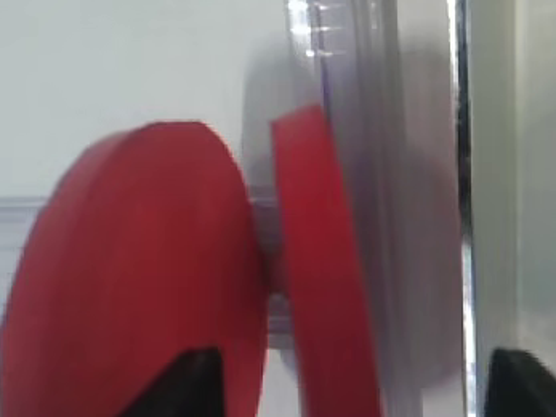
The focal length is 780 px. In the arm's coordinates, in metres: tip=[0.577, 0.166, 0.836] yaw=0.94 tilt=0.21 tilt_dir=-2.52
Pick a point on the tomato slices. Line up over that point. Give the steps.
Tomato slices: at (313, 377)
Going straight down, the gripper lands at: (354, 379)
Gap right in the picture ≈ -0.001 m
Gap up in the picture ≈ 0.012 m
Picture right, in the arm's axes = (cos(yaw), sin(yaw)) = (cos(0.94), sin(0.94)) = (0.590, 0.808)
Picture up, in the arm's axes = (-sin(yaw), cos(yaw)) = (-0.808, 0.590)
Move = gap right * picture right + gap up * picture up = -0.001 * (0.590, 0.808) + 0.012 * (-0.808, 0.590) = (-0.010, 0.006) m
Target = tip + move = (0.577, 0.166) + (-0.010, 0.006) = (0.567, 0.172) m
Distance to move = sqrt((-0.010)^2 + 0.006^2) = 0.012 m
Already lined up (within 0.02 m)? 0.012 < 0.02, so yes
